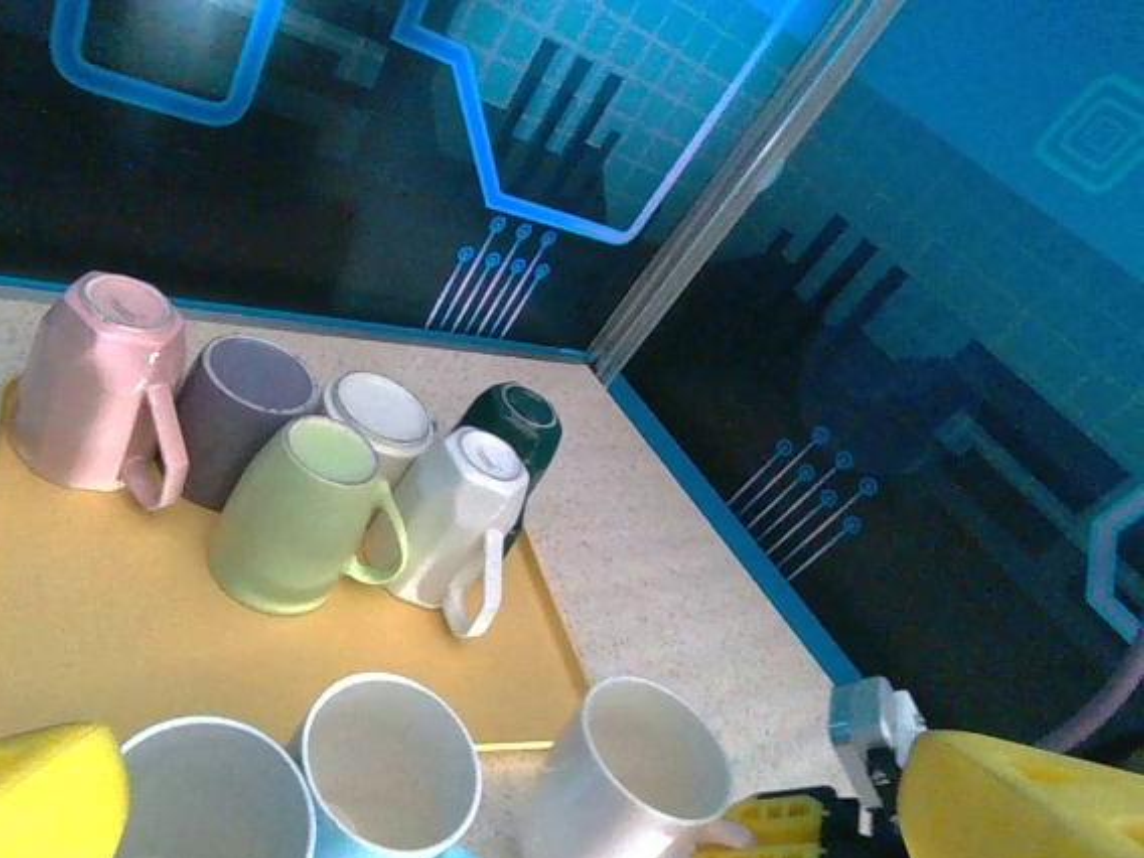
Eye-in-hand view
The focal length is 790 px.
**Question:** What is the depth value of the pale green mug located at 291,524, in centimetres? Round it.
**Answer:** 43 cm.

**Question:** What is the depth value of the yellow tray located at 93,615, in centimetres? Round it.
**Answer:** 41 cm.

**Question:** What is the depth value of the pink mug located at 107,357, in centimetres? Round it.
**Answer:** 41 cm.

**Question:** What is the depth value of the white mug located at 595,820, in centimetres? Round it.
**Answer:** 35 cm.

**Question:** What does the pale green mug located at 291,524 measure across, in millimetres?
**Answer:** 115 mm.

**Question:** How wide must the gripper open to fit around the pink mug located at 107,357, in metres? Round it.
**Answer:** 0.08 m.

